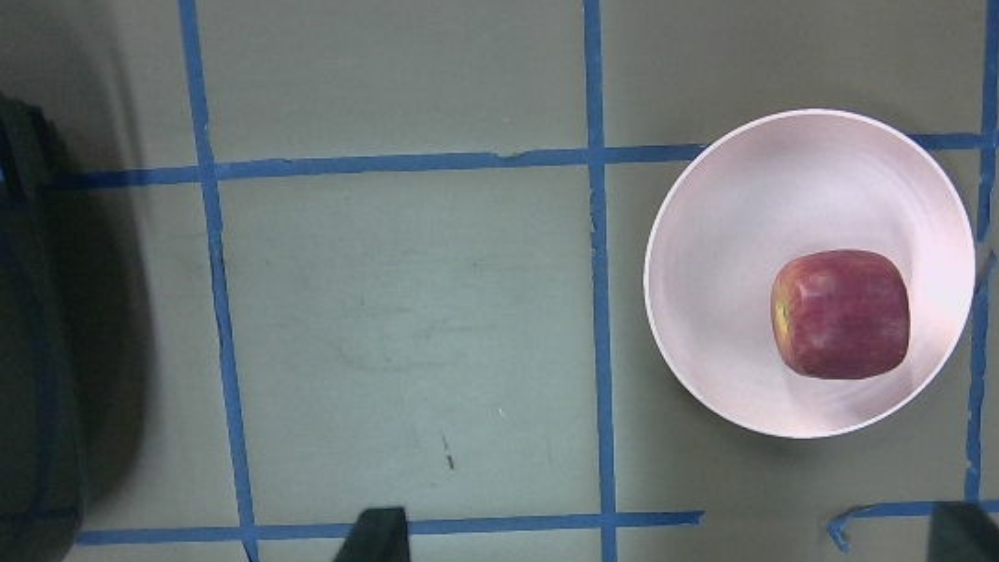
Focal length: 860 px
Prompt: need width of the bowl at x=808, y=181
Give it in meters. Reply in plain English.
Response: The real-world width of the bowl at x=808, y=181 is close to 0.195 m.

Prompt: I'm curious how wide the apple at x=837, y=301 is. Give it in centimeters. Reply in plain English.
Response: A gripper closing on the apple at x=837, y=301 needs an opening of about 7.3 cm.

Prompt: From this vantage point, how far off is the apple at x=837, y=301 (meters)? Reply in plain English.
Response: Seen from the camera, the apple at x=837, y=301 lies at a depth of 0.462 m.

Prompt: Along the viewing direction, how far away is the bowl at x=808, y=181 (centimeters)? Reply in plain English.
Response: Seen from the camera, the bowl at x=808, y=181 lies at a depth of 52.1 cm.

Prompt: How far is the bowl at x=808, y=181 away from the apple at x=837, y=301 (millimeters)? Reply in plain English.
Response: The apple at x=837, y=301 lies at a distance from the bowl at x=808, y=181 of about 94 mm.

